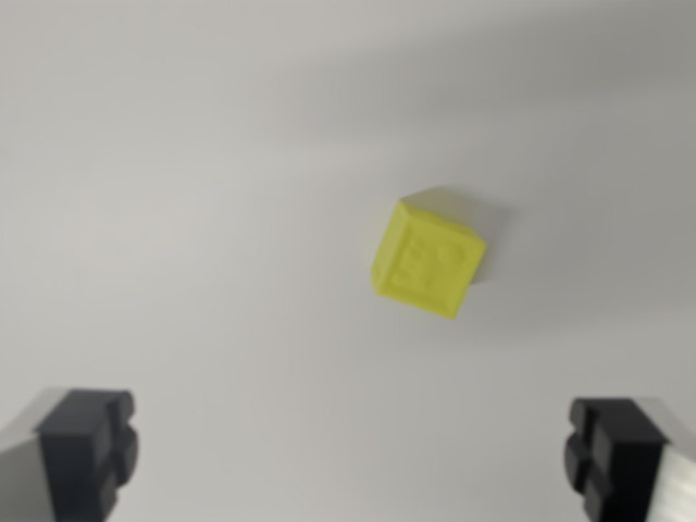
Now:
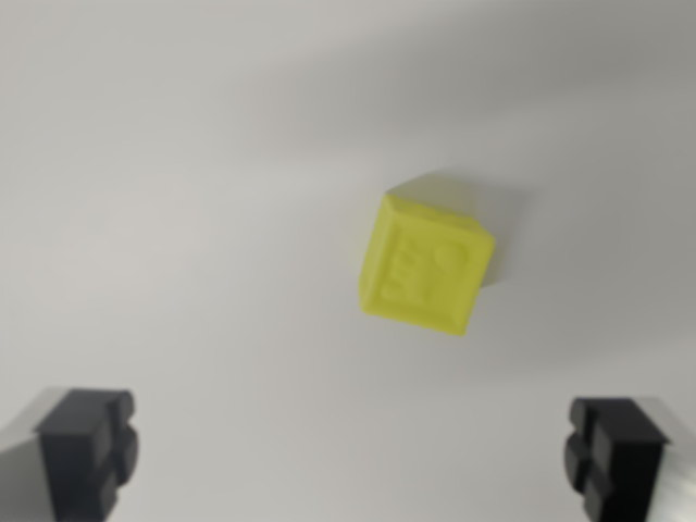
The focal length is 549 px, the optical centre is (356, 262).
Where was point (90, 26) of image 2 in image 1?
[172, 44]
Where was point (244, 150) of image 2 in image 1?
[287, 155]
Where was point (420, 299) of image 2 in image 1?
[422, 287]
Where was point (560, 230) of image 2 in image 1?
[539, 241]
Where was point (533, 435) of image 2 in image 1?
[504, 412]
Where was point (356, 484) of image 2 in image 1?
[352, 443]
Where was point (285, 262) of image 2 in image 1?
[311, 250]
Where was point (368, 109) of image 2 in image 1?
[391, 130]
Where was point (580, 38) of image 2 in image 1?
[565, 89]
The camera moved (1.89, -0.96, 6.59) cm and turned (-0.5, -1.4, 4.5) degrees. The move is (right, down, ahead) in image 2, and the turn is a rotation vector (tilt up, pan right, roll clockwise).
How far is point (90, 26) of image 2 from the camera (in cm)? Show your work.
Same point in image 1: (172, 44)
Lens distortion: small
Corrected for the turn = (172, 44) rotated by (0.5, 1.4, -4.5) degrees = (170, 55)
Parallax in x = 170 - 90 = 80 px
Pixels from centre = 170 - 356 = -186 px
Depth = (focal length · move right - pixels from centre · move ahead) / parallax = (549 · 1.89 - (-186) · 6.59) / 80 = (1037.61 - (-1225.74)) / 80 = 2263.35 / 80 = 28.3 cm
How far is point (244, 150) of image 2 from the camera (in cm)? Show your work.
Same point in image 1: (287, 155)
Lens distortion: small
Corrected for the turn = (287, 155) rotated by (0.5, 1.4, -4.5) degrees = (292, 156)
Parallax in x = 292 - 244 = 48 px
Pixels from centre = 292 - 356 = -64 px
Depth = (focal length · move right - pixels from centre · move ahead) / parallax = (549 · 1.89 - (-64) · 6.59) / 48 = (1037.61 - (-421.76)) / 48 = 1459.37 / 48 = 30.4 cm
